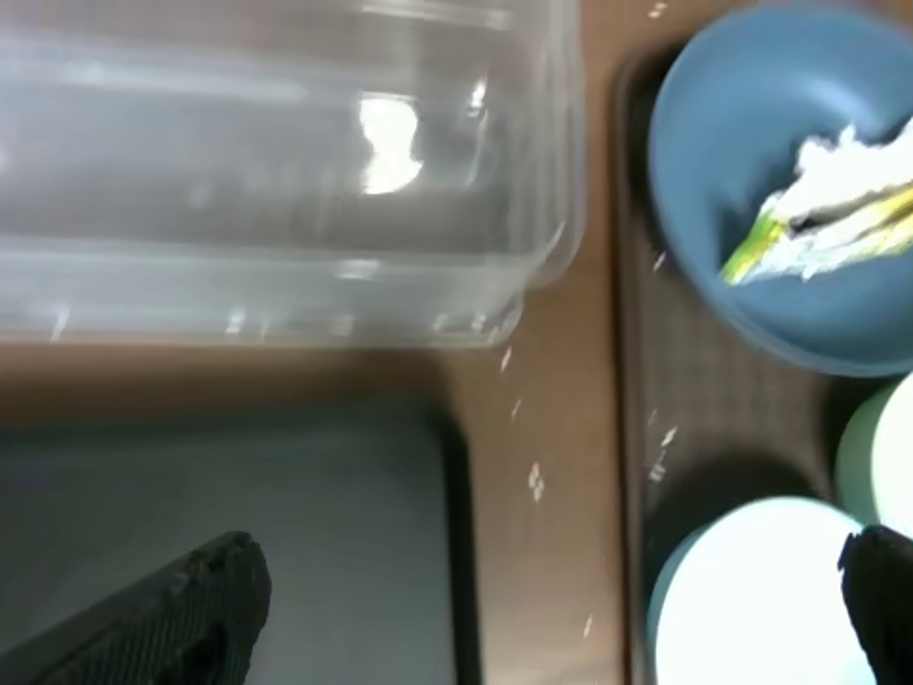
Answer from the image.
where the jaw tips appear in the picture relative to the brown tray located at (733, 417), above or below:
Below.
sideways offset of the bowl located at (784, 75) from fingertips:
135 millimetres right.
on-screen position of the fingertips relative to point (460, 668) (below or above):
Above.
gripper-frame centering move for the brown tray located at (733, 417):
96 millimetres right, 105 millimetres down.
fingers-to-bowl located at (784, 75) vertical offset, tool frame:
55 millimetres up.
